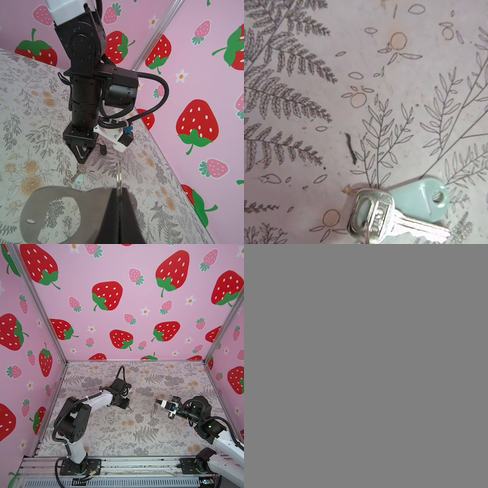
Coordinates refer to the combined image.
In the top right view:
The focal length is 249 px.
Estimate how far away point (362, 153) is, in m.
0.125
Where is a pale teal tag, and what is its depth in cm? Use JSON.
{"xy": [419, 202], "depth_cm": 13.0}
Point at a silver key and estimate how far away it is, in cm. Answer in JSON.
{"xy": [384, 217], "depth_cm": 12.7}
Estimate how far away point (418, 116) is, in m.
0.128
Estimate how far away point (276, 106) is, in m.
0.117
